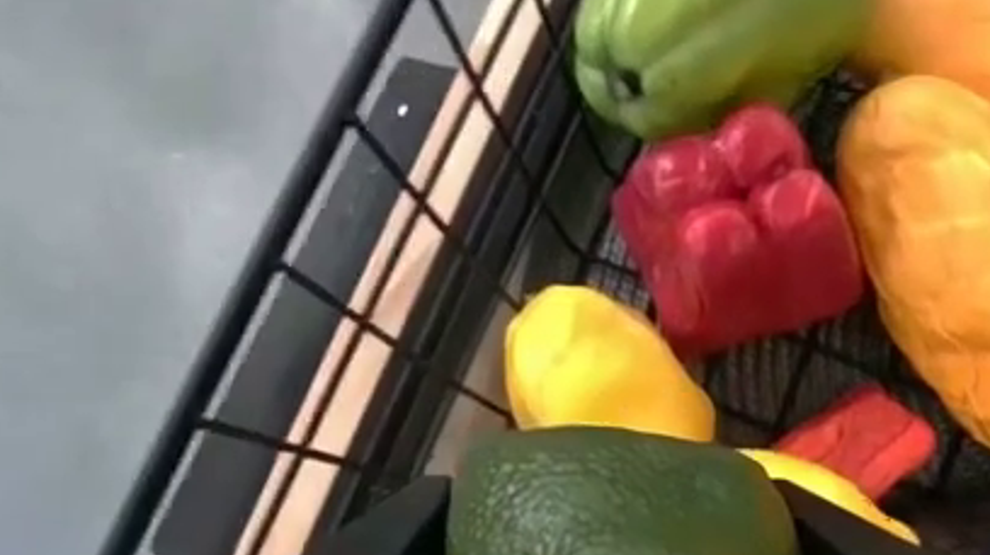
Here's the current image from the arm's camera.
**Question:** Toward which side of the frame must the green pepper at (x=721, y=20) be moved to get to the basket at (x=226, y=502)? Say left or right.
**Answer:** Left.

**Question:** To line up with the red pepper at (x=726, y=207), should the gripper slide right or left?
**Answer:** Right.

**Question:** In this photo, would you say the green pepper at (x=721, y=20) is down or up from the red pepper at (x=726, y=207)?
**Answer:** Up.

